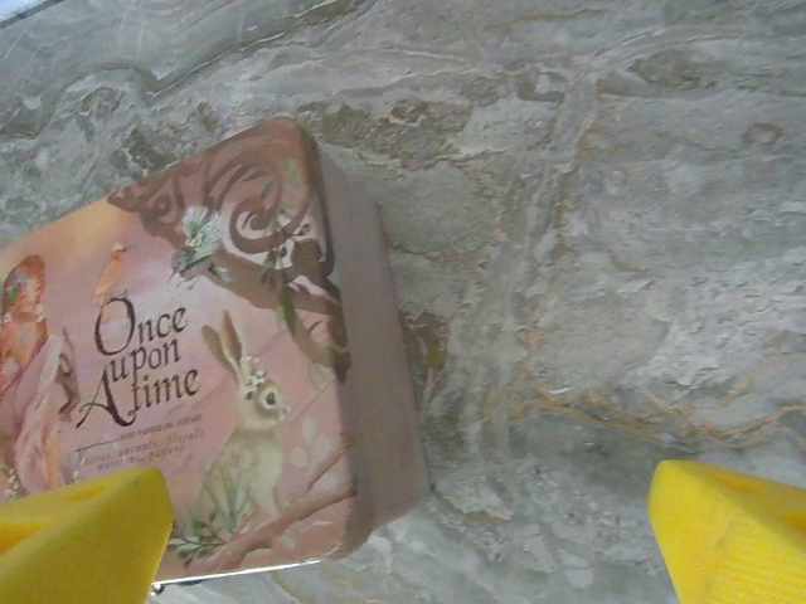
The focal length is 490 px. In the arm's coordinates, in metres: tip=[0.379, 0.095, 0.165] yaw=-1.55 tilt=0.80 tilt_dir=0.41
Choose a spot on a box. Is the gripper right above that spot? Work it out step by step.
Box: pixel (203, 327)
Going straight down, the gripper lands at: (529, 457)
Offset right in the image ≈ -0.116 m
Offset up in the image ≈ 0.054 m
Image right, in the arm's axes = (cos(yaw), sin(yaw)) = (cos(-1.55), sin(-1.55)) = (0.021, -1.000)
Image up, in the arm's axes = (-sin(yaw), cos(yaw)) = (1.000, 0.021)
Move = offset right × image right + offset up × image up = -0.116 × (0.021, -1.000) + 0.054 × (1.000, 0.021) = (0.052, 0.117) m
Goal = tip + move = (0.379, 0.095) + (0.052, 0.117) = (0.431, 0.212) m
Length of the move = √(0.052² + 0.117²) = 0.128 m
Lined up (within 0.02 m)? 0.128 ≥ 0.02, so no
